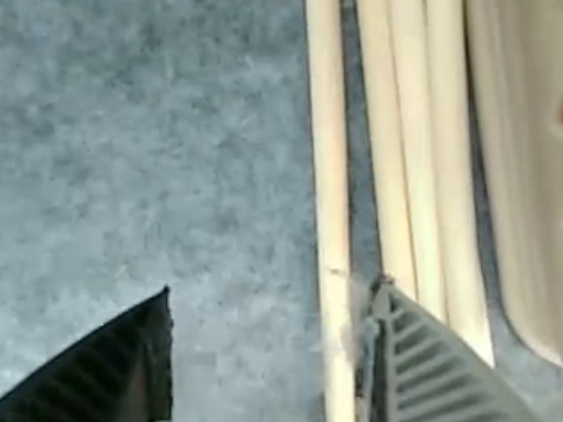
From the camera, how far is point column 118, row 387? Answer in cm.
11.0 cm
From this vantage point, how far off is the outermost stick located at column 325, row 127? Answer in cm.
13.7 cm
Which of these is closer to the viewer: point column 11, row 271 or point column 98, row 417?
Point column 98, row 417
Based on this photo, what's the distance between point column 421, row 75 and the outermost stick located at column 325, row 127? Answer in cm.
1.8 cm
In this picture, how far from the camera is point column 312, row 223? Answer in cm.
14.6 cm
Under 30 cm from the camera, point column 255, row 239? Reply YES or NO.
YES
